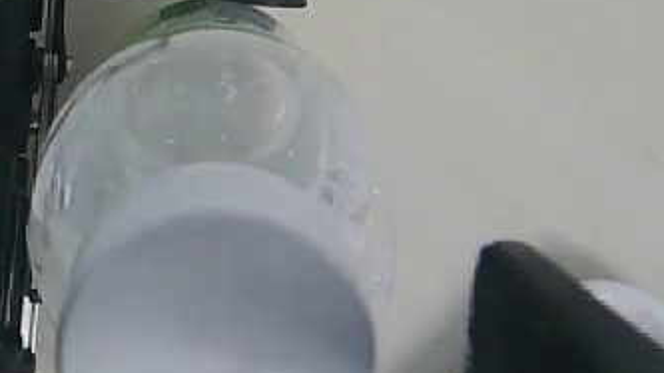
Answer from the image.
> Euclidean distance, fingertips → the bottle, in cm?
About 1cm
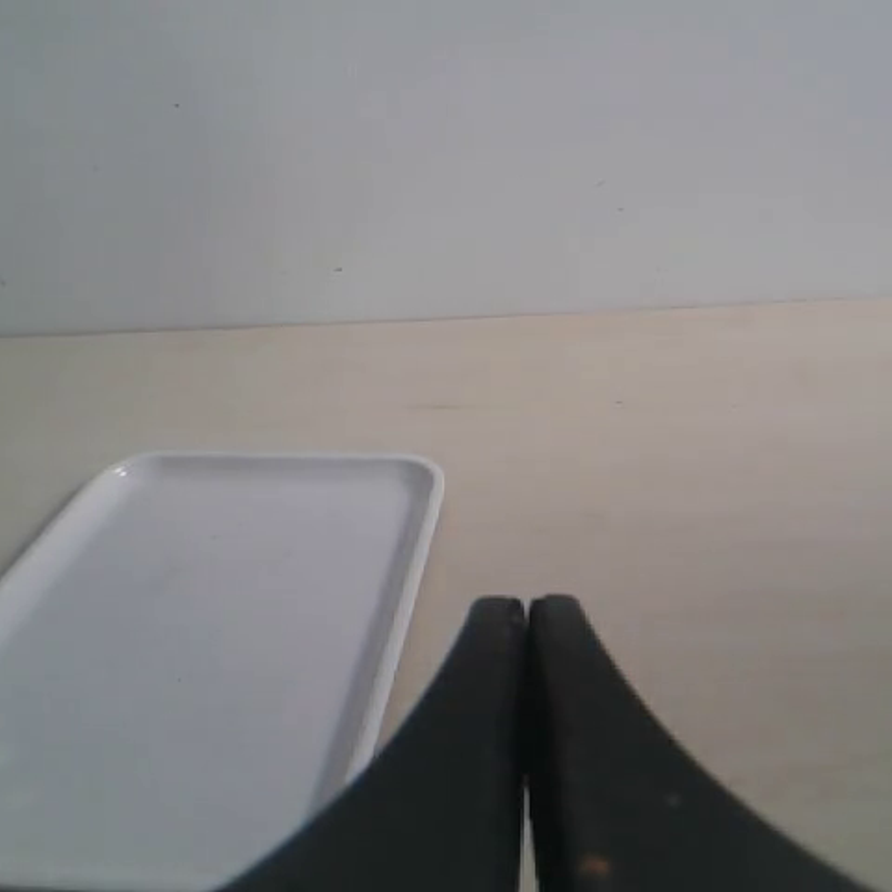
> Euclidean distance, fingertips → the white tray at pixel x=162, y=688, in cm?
About 31cm
